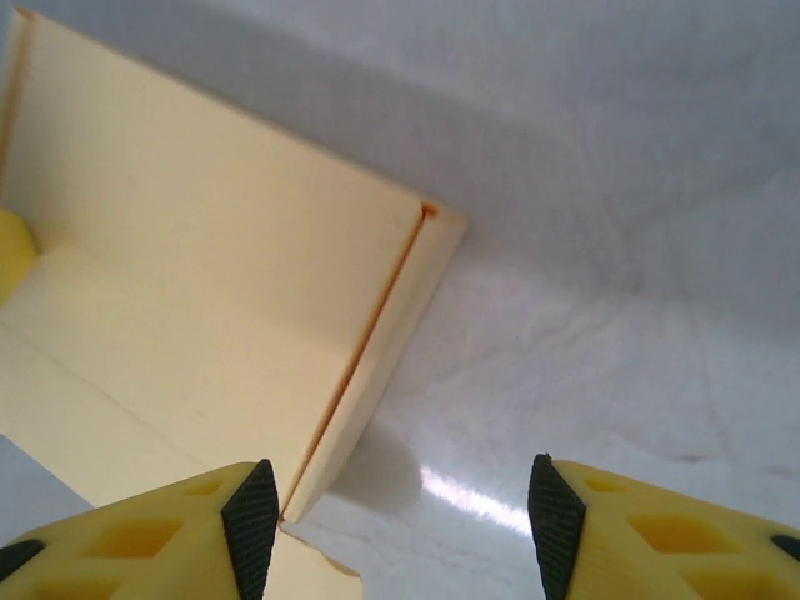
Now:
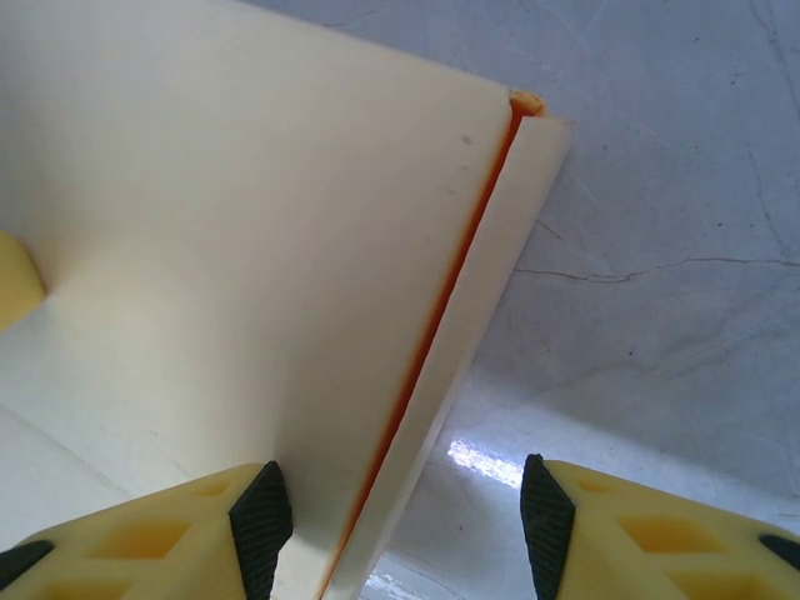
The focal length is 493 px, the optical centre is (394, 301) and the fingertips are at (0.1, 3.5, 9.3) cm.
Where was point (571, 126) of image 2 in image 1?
[466, 217]
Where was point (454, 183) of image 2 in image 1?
[382, 249]
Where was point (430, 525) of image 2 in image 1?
[366, 472]
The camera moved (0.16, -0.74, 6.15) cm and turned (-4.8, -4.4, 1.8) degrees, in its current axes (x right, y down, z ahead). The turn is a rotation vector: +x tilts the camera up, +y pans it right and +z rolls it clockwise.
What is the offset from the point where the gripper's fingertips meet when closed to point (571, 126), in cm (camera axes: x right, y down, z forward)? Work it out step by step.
Match in image 1: (466, 217)
Lens distortion: small
Without the rotation = (466, 217) rotated by (4.8, 4.4, -1.8) degrees = (503, 169)
Shift in x = 503 - 571 = -68 px
Pixels from centre = 503 - 394 = 109 px
Depth = (focal length * move right - pixels from centre * move ahead) / shift = (493 * 0.16 - 109 * 6.15) / (-68) = (78.88 - 670.35) / (-68) = -591.47 / (-68) = 8.7 cm
Right of the camera = (x - centre x) * depth / focal length = (571 - 394) * 8.7 / 493 = 3.1 cm
Down from the camera = (y - centre y) * depth / focal length = (126 - 301) * 8.7 / 493 = -3.1 cm
From the fingertips = (right, down, depth) - fingertips = (3.1, -3.1, 8.7) - (0.1, 3.5, 9.3) = (3.0, -6.6, -0.6) cm
If I closed now, would that point be between the fingertips? no
